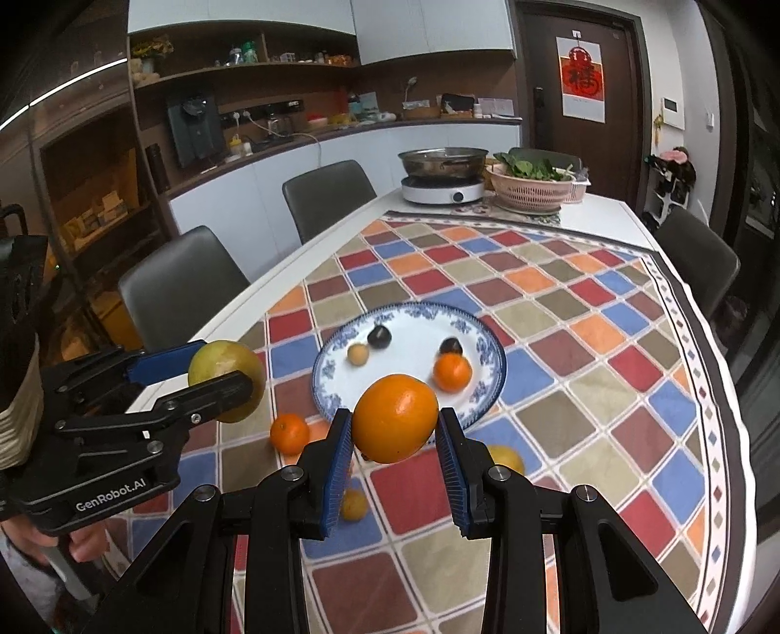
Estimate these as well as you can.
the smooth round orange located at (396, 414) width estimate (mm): 30
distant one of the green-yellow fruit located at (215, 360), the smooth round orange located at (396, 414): green-yellow fruit
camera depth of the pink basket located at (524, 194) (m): 0.625
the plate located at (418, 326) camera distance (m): 0.388
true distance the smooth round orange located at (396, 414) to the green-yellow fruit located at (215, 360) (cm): 9.9
